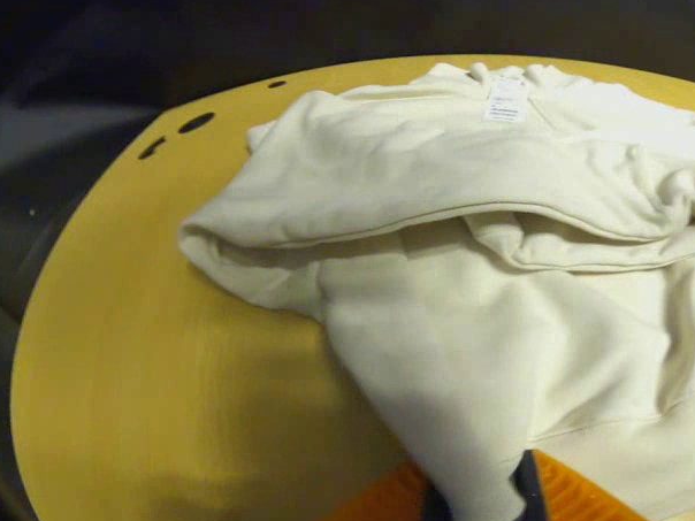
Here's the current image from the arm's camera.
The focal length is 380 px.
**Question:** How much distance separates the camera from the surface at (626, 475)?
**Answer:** 87 mm.

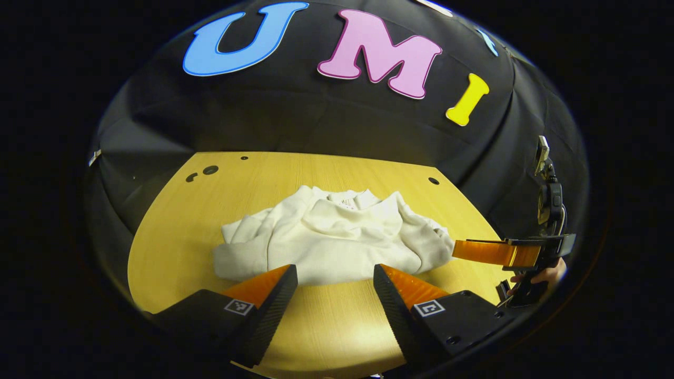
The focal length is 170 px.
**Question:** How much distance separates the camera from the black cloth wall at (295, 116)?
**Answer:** 437 mm.

